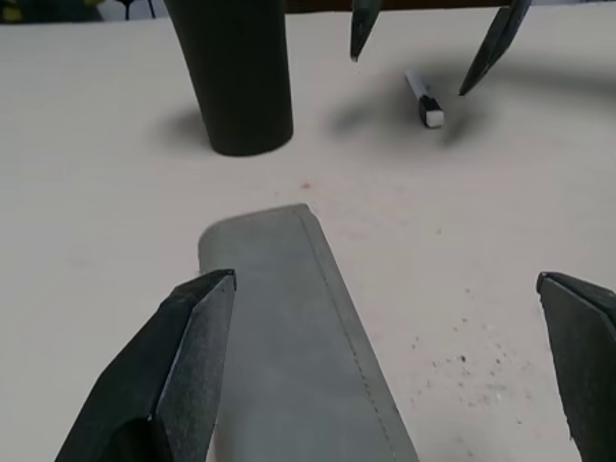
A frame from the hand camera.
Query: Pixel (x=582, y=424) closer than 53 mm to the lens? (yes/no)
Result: No
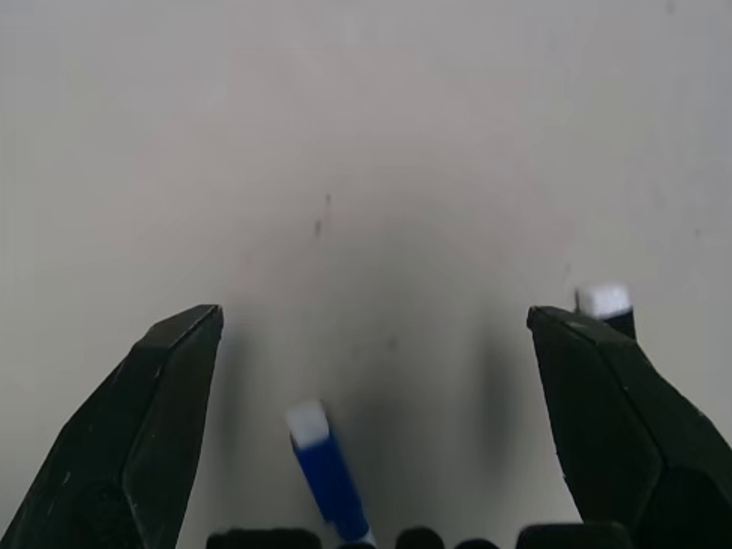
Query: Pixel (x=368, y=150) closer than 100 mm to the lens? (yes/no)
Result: No
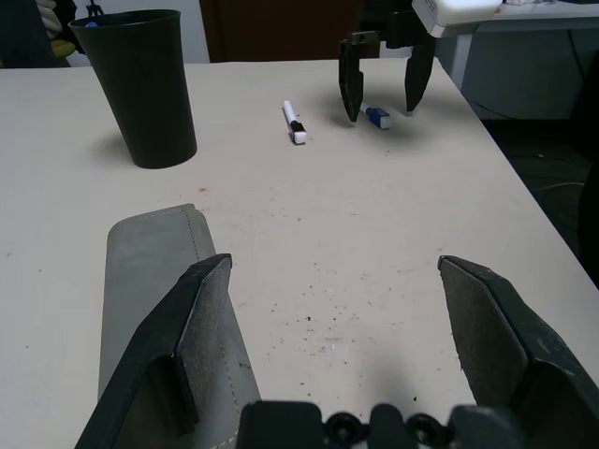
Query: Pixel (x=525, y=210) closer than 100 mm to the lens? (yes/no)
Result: No
